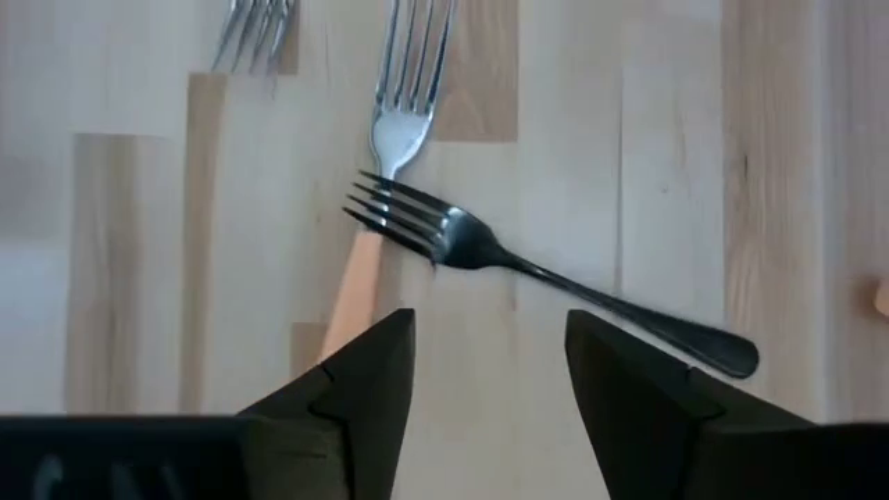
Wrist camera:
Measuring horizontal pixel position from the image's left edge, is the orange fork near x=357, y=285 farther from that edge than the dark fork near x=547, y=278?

no

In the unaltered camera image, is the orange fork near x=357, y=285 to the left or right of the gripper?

left

